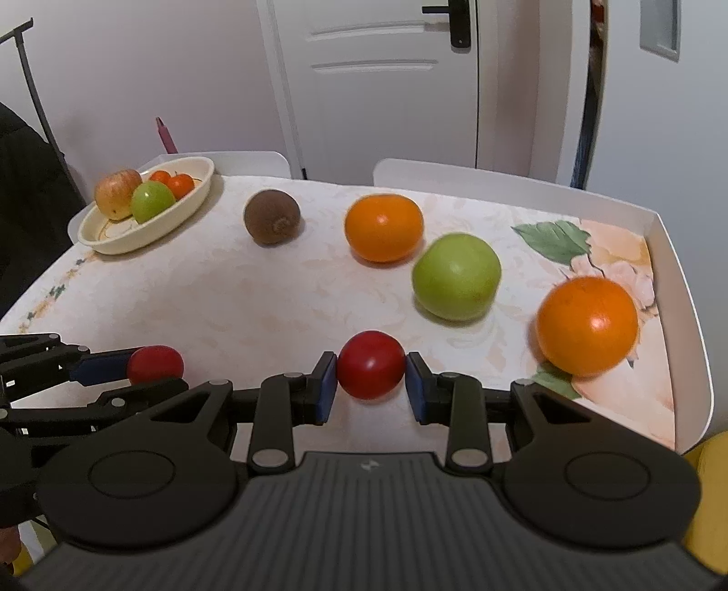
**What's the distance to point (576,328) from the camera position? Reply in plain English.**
The distance between the lens and point (576,328) is 5.7 in.

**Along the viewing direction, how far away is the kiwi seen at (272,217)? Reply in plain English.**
From the lens, the kiwi seen at (272,217) is about 10.7 in away.

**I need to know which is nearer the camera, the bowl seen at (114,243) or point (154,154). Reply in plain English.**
Looking at the bowl seen at (114,243) and point (154,154), the camera sits closer to the bowl seen at (114,243).

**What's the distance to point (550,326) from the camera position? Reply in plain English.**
Point (550,326) lies at roughly 6.3 in from the camera.

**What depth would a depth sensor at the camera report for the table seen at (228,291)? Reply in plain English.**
The table seen at (228,291) is at a depth of 9.8 in.

